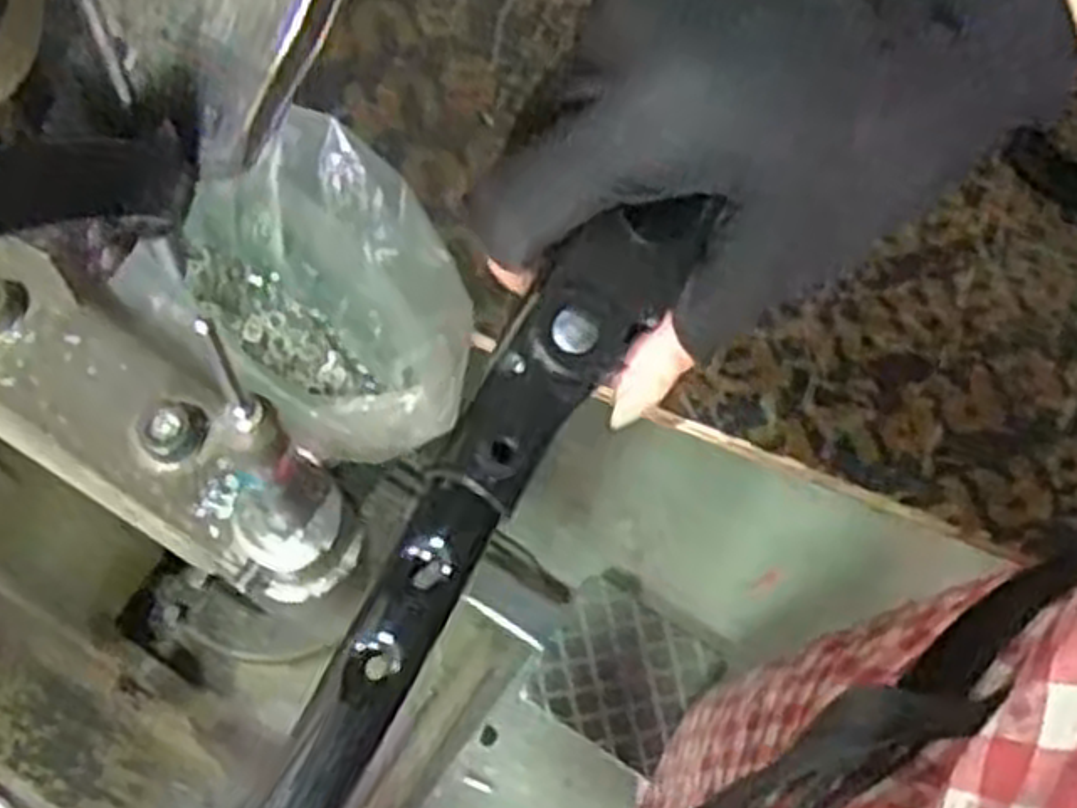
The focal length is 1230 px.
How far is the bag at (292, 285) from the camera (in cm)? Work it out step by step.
Opposite edges: (198, 184), (460, 404)
Actual size ≈ 14.2 cm
Apparent size = sqrt((460 - 198)^2 + (404 - 184)^2) = 342 px
Distance = focal length * actual size / apparent size = 1230 * 14.2 / 342 = 51.1 cm
